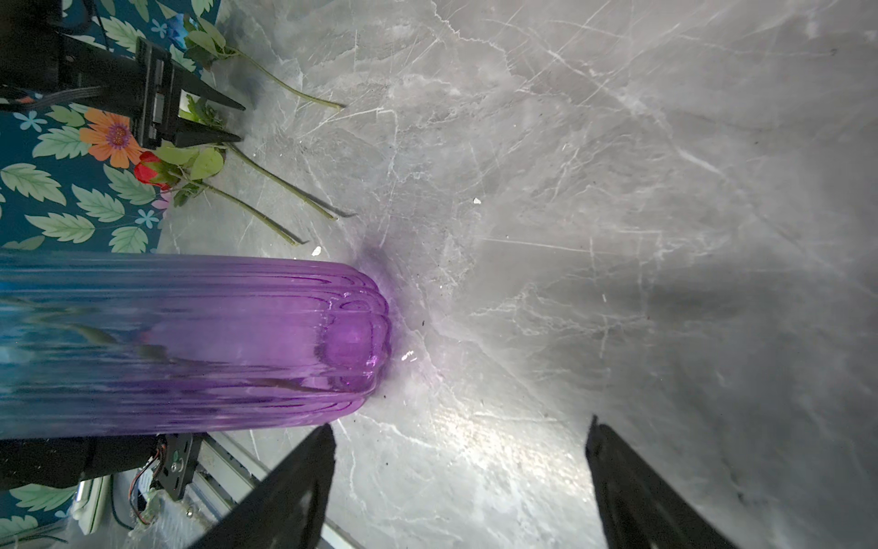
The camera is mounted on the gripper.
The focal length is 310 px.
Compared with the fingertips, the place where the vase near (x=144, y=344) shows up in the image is higher.
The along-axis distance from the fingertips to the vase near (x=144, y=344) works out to 5.1 cm.
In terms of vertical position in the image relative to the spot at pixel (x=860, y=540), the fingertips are further up.
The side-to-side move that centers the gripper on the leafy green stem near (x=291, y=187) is 18.4 cm to the left.
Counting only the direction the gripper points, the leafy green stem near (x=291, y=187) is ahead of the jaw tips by 28.0 cm.
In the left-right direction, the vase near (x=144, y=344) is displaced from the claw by 14.7 cm to the left.
